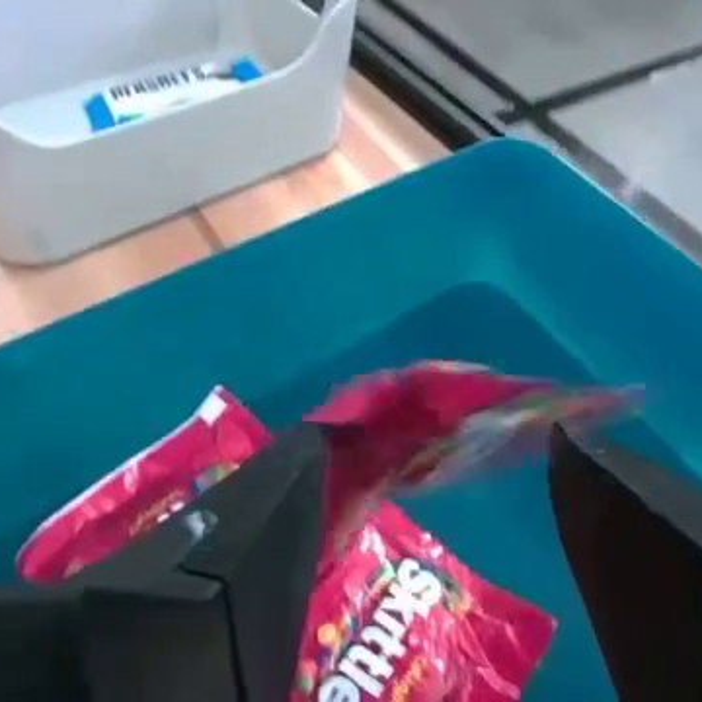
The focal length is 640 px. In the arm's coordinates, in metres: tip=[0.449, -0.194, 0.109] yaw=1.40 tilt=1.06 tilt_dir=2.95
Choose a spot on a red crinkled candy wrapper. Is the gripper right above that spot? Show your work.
Red crinkled candy wrapper: at (420, 634)
Going straight down, the gripper lands at: (418, 628)
Offset right in the image ≈ 0.001 m
Offset up in the image ≈ -0.002 m
Image right, in the arm's axes = (cos(yaw), sin(yaw)) = (cos(1.40), sin(1.40)) = (0.170, 0.985)
Image up, in the arm's axes = (-sin(yaw), cos(yaw)) = (-0.985, 0.170)
Move = offset right × image right + offset up × image up = 0.001 × (0.170, 0.985) + (-0.002) × (-0.985, 0.170) = (0.002, 0.001) m
Goal = tip + move = (0.449, -0.194) + (0.002, 0.001) = (0.451, -0.193) m
Distance to move = √(0.002² + 0.001²) = 0.002 m
Lined up (within 0.02 m)? 0.002 < 0.02, so yes
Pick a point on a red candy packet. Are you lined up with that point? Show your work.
Red candy packet: at (194, 457)
Going straight down, the gripper lands at: (418, 628)
Offset right in the image ≈ -0.074 m
Offset up in the image ≈ 0.054 m
Image right, in the arm's axes = (cos(yaw), sin(yaw)) = (cos(1.40), sin(1.40)) = (0.170, 0.985)
Image up, in the arm's axes = (-sin(yaw), cos(yaw)) = (-0.985, 0.170)
Move = offset right × image right + offset up × image up = -0.074 × (0.170, 0.985) + 0.054 × (-0.985, 0.170) = (-0.066, -0.064) m
Goal = tip + move = (0.449, -0.194) + (-0.066, -0.064) = (0.383, -0.258) m
Distance to move = √((-0.066)² + (-0.064)²) = 0.092 m
Lined up (within 0.02 m)? 0.092 ≥ 0.02, so no
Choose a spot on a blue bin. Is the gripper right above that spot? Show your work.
Blue bin: at (484, 264)
Going straight down, the gripper lands at: (418, 628)
Offset right in the image ≈ 0.032 m
Offset up in the image ≈ 0.149 m
Image right, in the arm's axes = (cos(yaw), sin(yaw)) = (cos(1.40), sin(1.40)) = (0.170, 0.985)
Image up, in the arm's axes = (-sin(yaw), cos(yaw)) = (-0.985, 0.170)
Move = offset right × image right + offset up × image up = 0.032 × (0.170, 0.985) + 0.149 × (-0.985, 0.170) = (-0.141, 0.057) m
Goal = tip + move = (0.449, -0.194) + (-0.141, 0.057) = (0.308, -0.137) m
Distance to move = √((-0.141)² + 0.057²) = 0.152 m
Lined up (within 0.02 m)? 0.152 ≥ 0.02, so no
